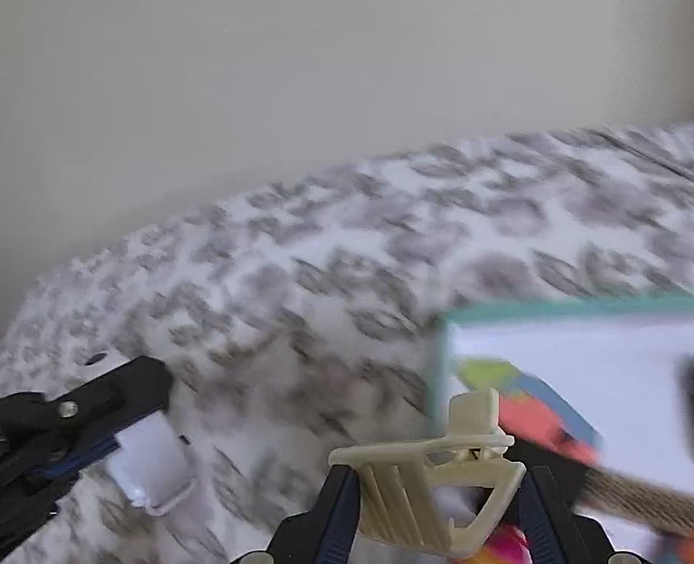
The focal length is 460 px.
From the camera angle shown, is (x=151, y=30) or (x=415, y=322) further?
(x=151, y=30)

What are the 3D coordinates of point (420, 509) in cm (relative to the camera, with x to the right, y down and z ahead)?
(1.9, 6.1, 11.2)

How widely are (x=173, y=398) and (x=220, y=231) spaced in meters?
0.227

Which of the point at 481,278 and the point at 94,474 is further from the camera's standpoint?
the point at 94,474

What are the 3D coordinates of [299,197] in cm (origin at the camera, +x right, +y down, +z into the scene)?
(-5.6, -9.7, 51.8)

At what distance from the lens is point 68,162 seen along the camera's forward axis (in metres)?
0.629

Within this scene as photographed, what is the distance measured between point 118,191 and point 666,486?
2.479 ft

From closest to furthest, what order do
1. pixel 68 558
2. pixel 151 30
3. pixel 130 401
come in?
pixel 130 401, pixel 68 558, pixel 151 30

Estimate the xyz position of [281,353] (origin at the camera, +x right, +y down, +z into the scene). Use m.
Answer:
(-0.054, 0.056, 0.367)

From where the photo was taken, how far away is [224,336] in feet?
1.347

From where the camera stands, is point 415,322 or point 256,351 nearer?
point 415,322

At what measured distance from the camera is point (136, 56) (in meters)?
0.487

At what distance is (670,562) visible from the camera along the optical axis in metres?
0.146

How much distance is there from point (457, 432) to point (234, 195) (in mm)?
525

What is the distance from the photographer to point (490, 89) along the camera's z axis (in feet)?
1.416

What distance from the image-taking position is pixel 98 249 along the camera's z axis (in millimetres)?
724

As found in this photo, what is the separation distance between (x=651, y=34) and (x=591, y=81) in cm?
8.7

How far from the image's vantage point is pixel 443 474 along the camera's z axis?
130 millimetres

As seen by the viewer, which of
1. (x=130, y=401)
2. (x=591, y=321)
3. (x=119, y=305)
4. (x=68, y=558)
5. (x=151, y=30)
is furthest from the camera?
(x=119, y=305)

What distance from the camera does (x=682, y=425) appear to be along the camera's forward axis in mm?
199

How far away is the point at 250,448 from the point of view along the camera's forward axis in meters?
0.318

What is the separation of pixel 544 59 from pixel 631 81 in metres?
0.095

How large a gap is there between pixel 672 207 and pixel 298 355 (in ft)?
1.083
